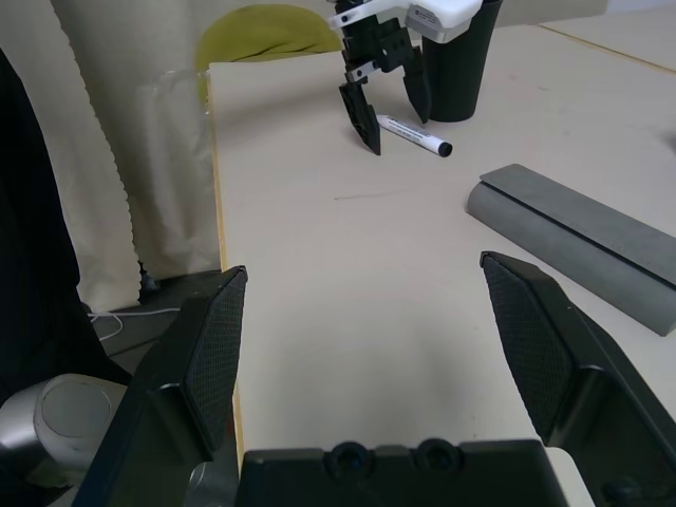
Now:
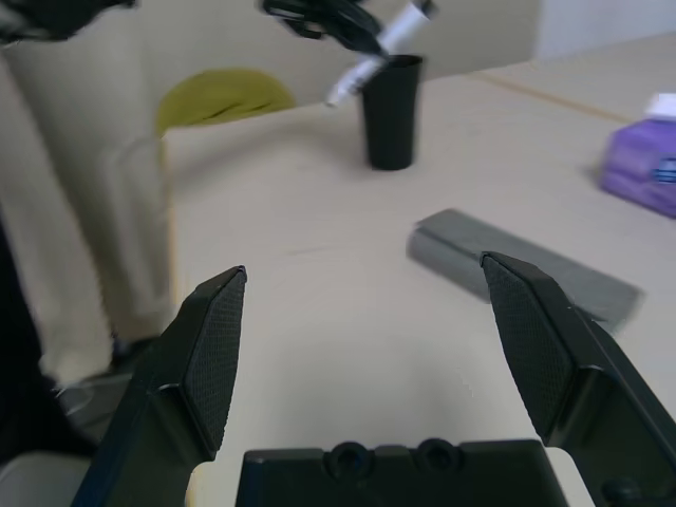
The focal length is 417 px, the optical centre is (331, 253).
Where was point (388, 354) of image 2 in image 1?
[442, 307]
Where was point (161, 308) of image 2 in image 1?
[191, 248]
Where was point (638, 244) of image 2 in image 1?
out of view
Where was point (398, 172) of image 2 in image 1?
[458, 123]
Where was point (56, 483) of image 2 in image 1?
[97, 400]
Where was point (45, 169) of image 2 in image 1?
[85, 99]
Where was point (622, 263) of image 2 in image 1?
out of view
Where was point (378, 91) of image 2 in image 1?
hidden
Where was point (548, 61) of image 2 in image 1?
[626, 16]
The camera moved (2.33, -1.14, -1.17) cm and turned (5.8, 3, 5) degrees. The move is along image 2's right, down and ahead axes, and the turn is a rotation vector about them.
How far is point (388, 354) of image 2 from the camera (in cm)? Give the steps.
In image 1: (442, 307)
Lens distortion: small
Corrected for the turn = (442, 307) rotated by (-5.8, -3, -5) degrees = (427, 341)
Shift in x = 427 - 388 = 39 px
Pixels from centre = 427 - 331 = 96 px
Depth = (focal length * move right - pixels from centre * move ahead) / shift = (417 * 2.33 - 96 * (-1.17)) / 39 = (971.61 - (-112.32)) / 39 = 1083.93 / 39 = 27.8 cm
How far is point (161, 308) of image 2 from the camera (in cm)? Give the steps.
In image 1: (191, 248)
Lens distortion: small
Corrected for the turn = (191, 248) rotated by (-5.8, -3, -5) degrees = (167, 304)
Shift in x = 167 - 161 = 6 px, too small to triangulate
Estimated depth: about 135.2 cm
